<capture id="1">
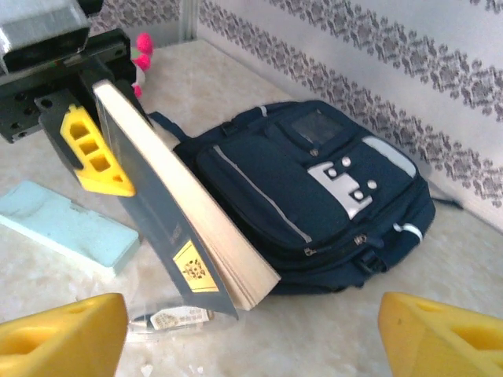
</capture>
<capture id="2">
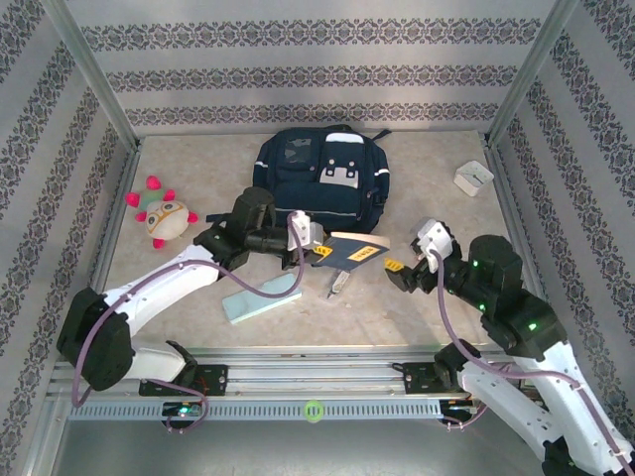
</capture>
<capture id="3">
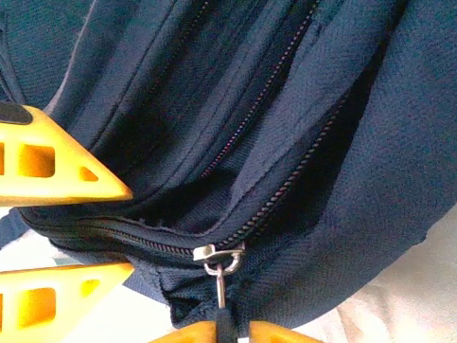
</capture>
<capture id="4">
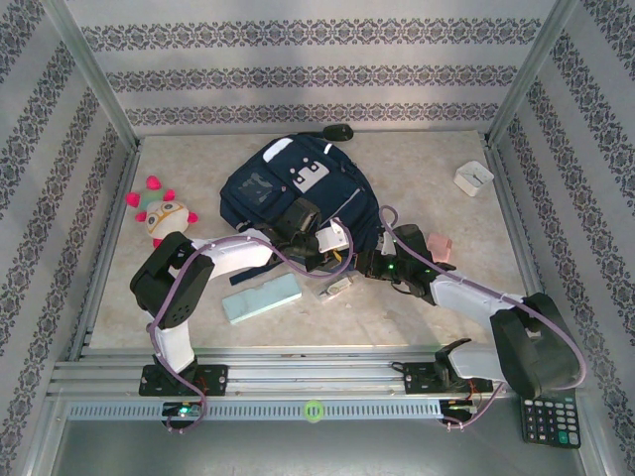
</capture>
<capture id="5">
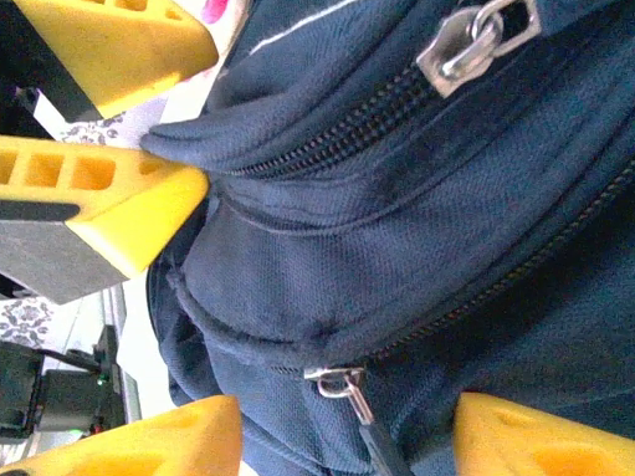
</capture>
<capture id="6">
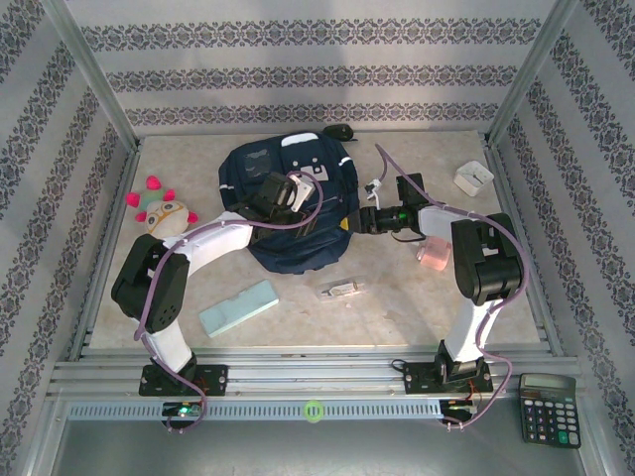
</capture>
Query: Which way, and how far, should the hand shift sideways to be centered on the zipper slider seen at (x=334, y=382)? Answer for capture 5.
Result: 0.1 in to the left
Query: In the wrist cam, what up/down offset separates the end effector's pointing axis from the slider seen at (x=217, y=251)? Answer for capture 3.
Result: 0.7 in up
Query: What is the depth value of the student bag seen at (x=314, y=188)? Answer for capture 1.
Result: 19.1 in
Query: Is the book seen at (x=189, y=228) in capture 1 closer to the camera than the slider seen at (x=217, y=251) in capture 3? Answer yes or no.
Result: No
